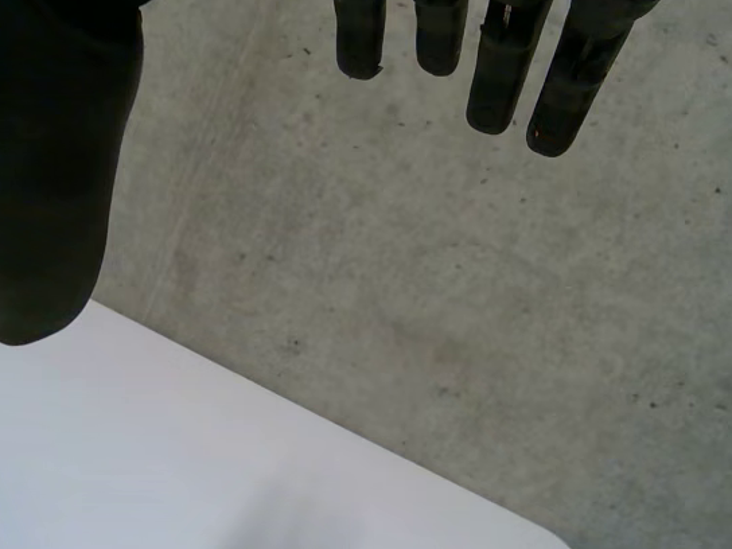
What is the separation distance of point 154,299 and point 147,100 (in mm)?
270

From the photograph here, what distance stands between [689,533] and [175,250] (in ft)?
2.461

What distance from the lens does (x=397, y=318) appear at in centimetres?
68.6

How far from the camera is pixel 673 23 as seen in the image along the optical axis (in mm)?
576

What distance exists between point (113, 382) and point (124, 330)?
10.8 centimetres

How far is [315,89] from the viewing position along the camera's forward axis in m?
0.647

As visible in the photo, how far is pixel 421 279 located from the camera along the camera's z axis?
2.203 feet

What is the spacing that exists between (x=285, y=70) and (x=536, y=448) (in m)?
0.573

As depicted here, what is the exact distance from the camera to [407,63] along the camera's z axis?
2.058ft

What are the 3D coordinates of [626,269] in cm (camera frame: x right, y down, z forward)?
(30.2, -0.6, 63.1)

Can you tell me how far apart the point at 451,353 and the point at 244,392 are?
0.275 meters

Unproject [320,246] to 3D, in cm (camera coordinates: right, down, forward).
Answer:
(-5.9, -3.6, 68.3)

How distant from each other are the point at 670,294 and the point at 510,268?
181 millimetres

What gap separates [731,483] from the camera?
663 mm

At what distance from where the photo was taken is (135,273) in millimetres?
722

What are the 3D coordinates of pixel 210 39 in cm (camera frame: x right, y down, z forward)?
(-19.7, -29.8, 65.2)

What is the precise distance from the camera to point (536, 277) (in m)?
0.647

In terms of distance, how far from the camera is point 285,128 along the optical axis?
66.1cm
